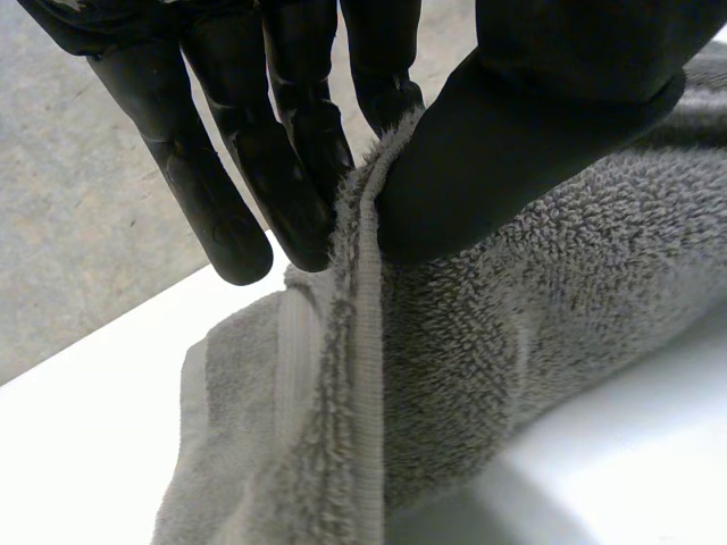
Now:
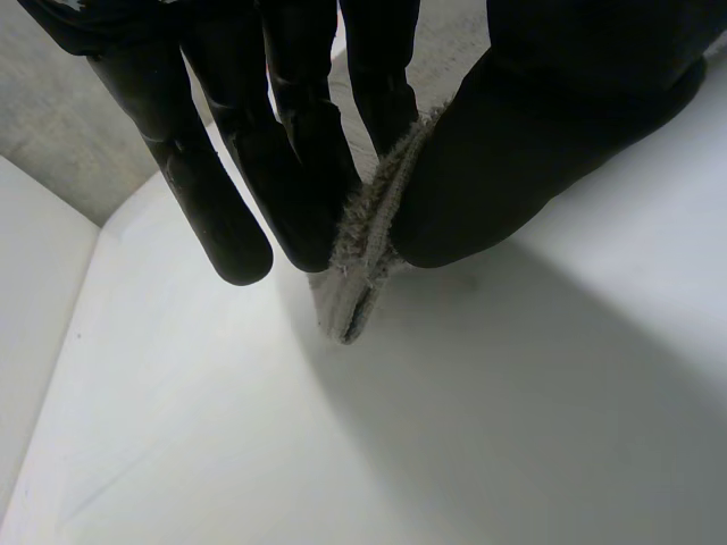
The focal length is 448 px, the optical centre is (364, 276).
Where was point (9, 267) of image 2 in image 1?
out of view
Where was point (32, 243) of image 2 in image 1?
out of view
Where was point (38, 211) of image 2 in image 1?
out of view
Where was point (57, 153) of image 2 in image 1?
out of view
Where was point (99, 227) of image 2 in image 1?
out of view
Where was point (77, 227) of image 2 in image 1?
out of view
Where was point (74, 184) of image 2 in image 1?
out of view
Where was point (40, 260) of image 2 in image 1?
out of view
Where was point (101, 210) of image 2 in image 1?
out of view
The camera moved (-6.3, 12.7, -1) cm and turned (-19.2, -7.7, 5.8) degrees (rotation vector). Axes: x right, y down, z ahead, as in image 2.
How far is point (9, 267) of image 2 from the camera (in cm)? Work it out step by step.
In image 1: out of view, so can't triangulate
Estimated depth ≈ 45.0 cm
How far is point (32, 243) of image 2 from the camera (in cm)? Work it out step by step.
In image 1: out of view, so can't triangulate
Estimated depth ≈ 50.6 cm
